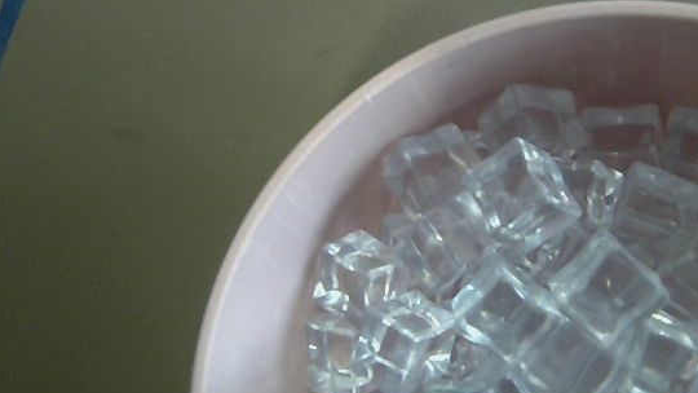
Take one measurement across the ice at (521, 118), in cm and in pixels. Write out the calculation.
Real size ≈ 3.1 cm
Edge pixels: (480, 115), (580, 123)
Size in the image = √((580 - 480)² + (123 - 115)²) = 100 px
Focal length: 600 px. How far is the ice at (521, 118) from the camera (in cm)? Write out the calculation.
Depth = focal length · real size / size in the image = 600 · 3.1 / 100 = 18.6 cm
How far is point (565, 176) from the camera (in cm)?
18.1
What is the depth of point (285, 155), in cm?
24.3
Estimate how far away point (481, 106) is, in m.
0.187
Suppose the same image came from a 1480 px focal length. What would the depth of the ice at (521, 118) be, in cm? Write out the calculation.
Depth = focal length · real size / size in the image = 1480 · 3.1 / 100 = 45.9 cm
